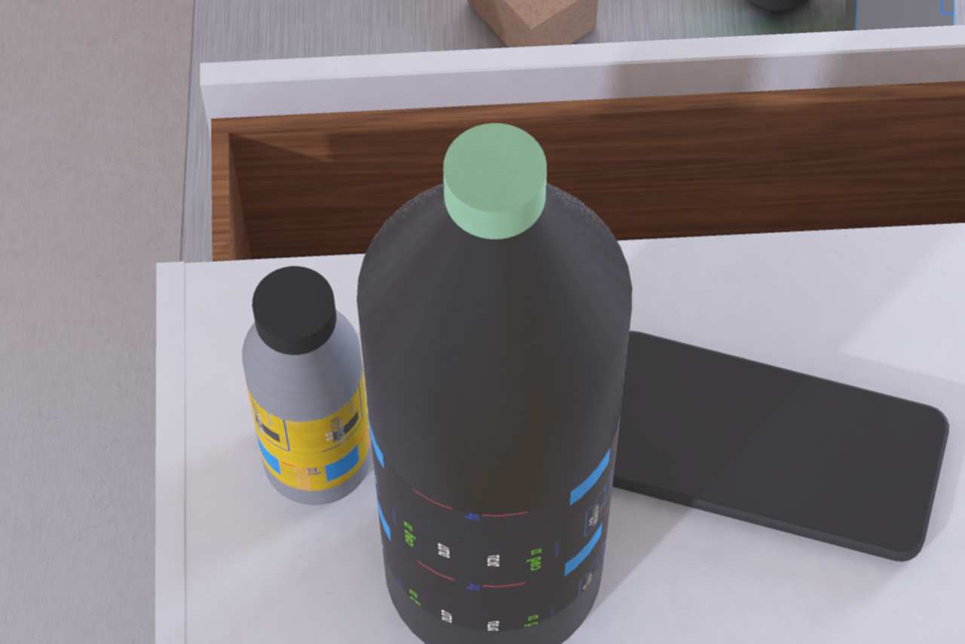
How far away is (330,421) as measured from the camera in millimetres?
933

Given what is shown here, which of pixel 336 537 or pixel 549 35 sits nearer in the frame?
pixel 336 537

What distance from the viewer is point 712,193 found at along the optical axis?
3.960 ft

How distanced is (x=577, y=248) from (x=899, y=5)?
95.2cm

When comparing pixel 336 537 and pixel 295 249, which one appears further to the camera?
pixel 295 249

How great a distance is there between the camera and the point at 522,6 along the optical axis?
1675mm

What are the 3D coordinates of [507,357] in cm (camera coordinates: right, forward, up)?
(0.7, 74.7, -1.1)

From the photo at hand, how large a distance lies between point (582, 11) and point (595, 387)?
0.953m

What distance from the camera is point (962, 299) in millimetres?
1041

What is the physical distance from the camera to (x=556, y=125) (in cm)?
114.2

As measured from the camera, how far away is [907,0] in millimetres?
1648

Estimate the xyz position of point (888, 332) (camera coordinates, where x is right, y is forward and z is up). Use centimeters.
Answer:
(17.1, 103.4, -0.5)

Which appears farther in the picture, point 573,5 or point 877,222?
point 573,5

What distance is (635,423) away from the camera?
100.6cm

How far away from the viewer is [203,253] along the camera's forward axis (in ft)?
5.401

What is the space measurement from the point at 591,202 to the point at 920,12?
0.519 metres

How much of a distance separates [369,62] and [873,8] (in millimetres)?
625
